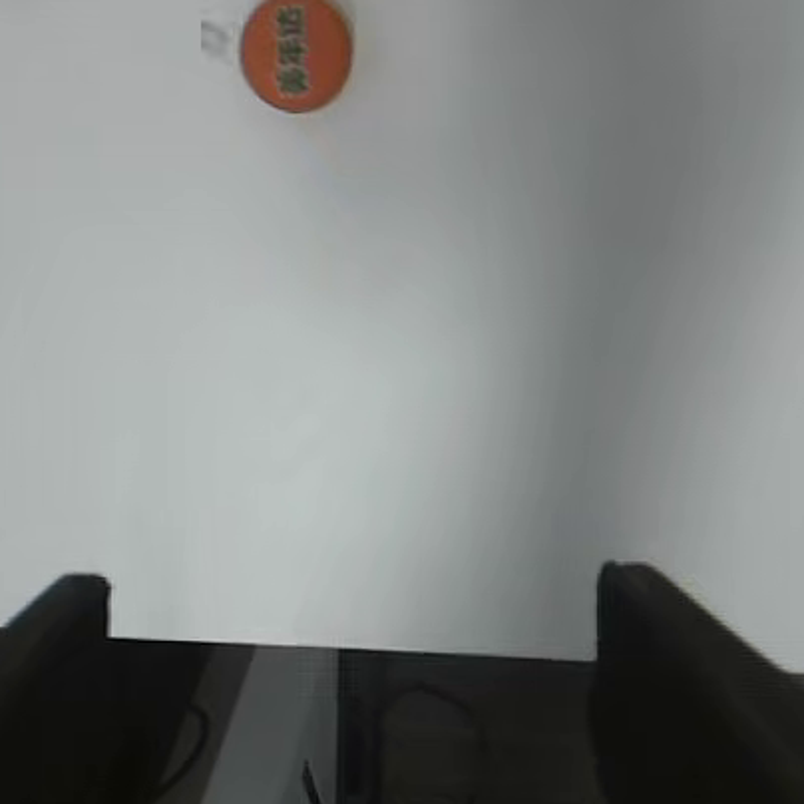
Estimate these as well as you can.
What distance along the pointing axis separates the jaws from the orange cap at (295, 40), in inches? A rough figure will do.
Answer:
around 7 inches
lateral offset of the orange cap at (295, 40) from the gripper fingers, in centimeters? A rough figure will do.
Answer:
1 centimeter to the left
